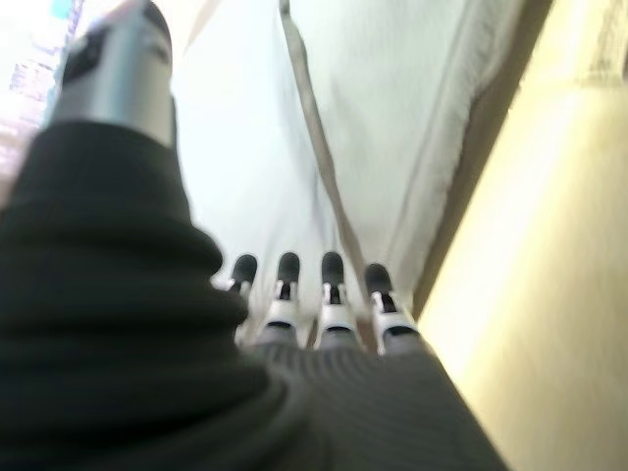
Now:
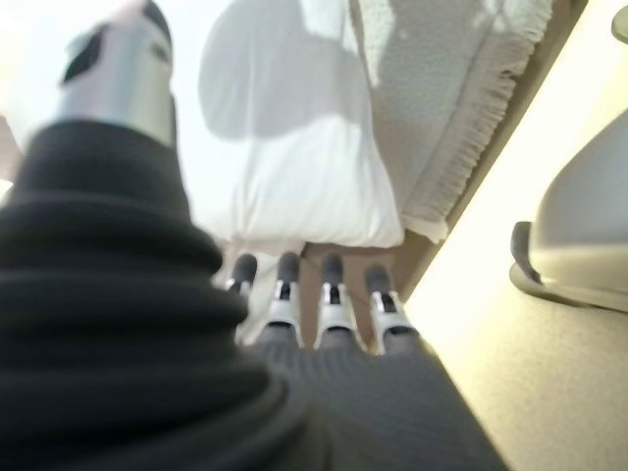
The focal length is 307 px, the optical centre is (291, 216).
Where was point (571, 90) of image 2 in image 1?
[518, 184]
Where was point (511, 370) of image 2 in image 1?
[508, 424]
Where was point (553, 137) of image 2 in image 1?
[511, 221]
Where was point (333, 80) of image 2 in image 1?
[315, 218]
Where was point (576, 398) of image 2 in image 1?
[563, 448]
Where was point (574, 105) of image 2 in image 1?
[523, 195]
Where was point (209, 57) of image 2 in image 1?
[243, 206]
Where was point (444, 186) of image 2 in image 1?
[409, 273]
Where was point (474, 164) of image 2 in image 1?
[431, 255]
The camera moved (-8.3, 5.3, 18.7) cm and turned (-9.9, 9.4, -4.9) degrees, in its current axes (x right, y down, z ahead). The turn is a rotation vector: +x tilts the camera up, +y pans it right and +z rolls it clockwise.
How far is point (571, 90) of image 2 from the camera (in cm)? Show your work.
Match in image 1: (518, 184)
Lens distortion: too large to triangulate
Estimated depth ~ 49.8 cm
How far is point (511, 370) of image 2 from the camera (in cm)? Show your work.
Match in image 1: (508, 424)
Lens distortion: too large to triangulate
Estimated depth ~ 49.0 cm
